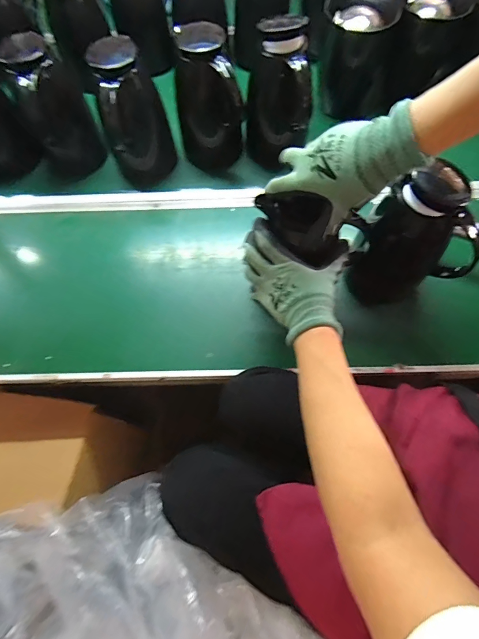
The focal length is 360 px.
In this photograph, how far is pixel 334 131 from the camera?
35.9 centimetres

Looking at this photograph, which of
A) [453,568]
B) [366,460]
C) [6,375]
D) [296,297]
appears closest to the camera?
[453,568]

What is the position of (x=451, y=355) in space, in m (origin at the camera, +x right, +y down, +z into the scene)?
(0.346, 0.059, 0.582)

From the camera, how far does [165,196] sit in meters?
0.706

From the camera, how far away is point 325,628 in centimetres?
42.4

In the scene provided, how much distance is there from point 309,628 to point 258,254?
47.1 cm

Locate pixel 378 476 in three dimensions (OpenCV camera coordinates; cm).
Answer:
(11.1, 12.6, 28.4)

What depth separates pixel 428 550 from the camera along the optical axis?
24.7cm

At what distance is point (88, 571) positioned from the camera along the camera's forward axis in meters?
0.505

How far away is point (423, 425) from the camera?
468mm

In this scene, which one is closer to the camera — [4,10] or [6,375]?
[6,375]

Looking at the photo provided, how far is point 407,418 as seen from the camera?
0.474m

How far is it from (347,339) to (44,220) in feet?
2.039

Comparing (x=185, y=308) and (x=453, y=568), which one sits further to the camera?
(x=185, y=308)

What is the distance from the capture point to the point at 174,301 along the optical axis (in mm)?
651

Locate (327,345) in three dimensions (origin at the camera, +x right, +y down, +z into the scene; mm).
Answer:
(95, 28, 384)

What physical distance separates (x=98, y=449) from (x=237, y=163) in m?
0.622

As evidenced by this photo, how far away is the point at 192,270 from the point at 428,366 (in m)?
0.436

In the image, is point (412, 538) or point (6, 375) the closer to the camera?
point (412, 538)

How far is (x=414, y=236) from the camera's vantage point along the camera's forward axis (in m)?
0.538

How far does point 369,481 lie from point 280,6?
901mm

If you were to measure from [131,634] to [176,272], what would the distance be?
536mm

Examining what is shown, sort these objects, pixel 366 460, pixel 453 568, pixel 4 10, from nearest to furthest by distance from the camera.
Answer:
pixel 453 568 < pixel 366 460 < pixel 4 10
